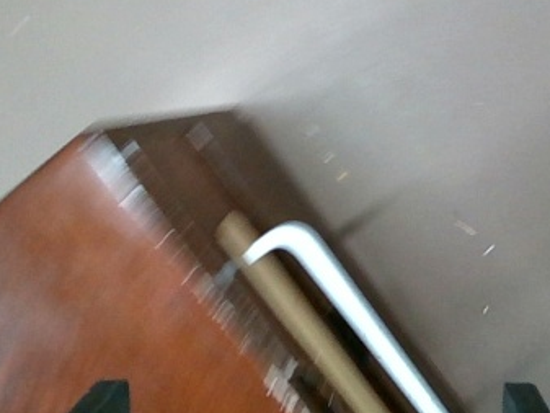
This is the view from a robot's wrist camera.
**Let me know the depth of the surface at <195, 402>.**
Approx. 31.3 centimeters

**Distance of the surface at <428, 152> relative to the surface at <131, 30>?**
Approx. 25.2 centimeters

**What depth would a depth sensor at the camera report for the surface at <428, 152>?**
Approx. 46.7 centimeters

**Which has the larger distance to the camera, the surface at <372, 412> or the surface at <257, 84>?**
The surface at <257, 84>

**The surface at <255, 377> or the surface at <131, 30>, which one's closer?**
The surface at <255, 377>

